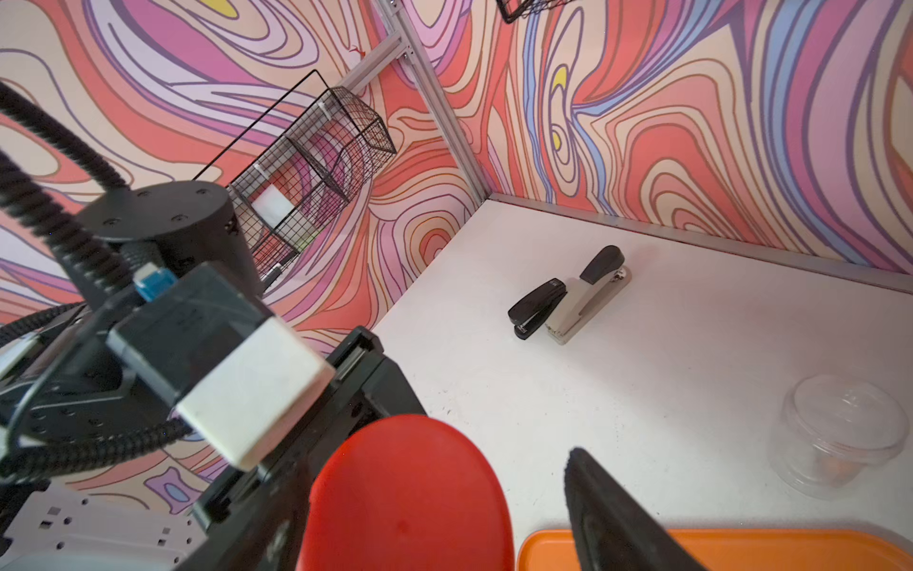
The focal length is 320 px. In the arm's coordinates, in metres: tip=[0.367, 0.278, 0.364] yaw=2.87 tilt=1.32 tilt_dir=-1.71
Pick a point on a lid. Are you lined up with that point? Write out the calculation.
Lid: at (410, 494)
Spot straight below the gripper: (453, 475)
Gap right in the image ≈ -0.012 m
Gap up in the image ≈ -0.005 m
Image right, in the arm's axes = (cos(yaw), sin(yaw)) = (cos(2.87), sin(2.87)) = (-0.963, 0.268)
Image up, in the arm's axes = (-sin(yaw), cos(yaw)) = (-0.268, -0.963)
Move = gap right * image right + gap up * image up = -0.012 * (-0.963, 0.268) + (-0.005) * (-0.268, -0.963) = (0.013, 0.002) m
Goal = tip + move = (0.367, 0.278) + (0.013, 0.002) = (0.380, 0.280) m
Distance to move = sqrt(0.013^2 + 0.002^2) = 0.013 m
Lined up (within 0.02 m)? 0.013 < 0.02, so yes
